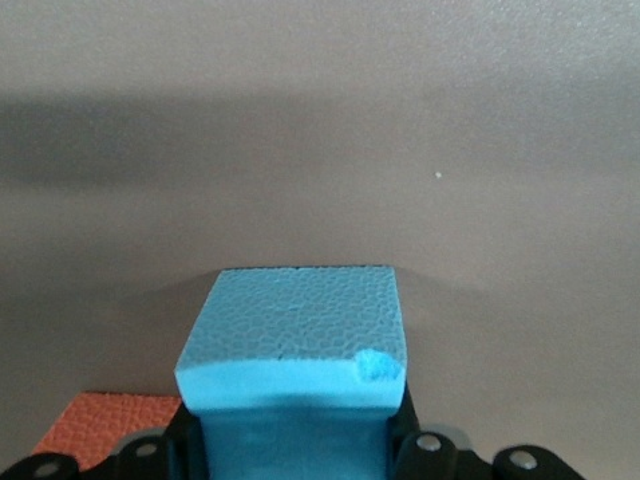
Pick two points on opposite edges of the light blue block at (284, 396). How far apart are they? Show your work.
Real size ≈ 5.1 cm
Edge pixels: (182, 396), (402, 396)
Apparent size = 402 - 182 = 220 px
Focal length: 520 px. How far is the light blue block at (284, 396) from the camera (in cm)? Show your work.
Distance = focal length × real size / apparent size = 520 × 5.1 / 220 = 12.1 cm
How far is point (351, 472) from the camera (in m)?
0.123
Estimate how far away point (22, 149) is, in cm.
16.8
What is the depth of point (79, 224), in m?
0.174
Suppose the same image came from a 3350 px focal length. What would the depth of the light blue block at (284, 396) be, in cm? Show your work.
Distance = focal length × real size / apparent size = 3350 × 5.1 / 220 = 77.7 cm
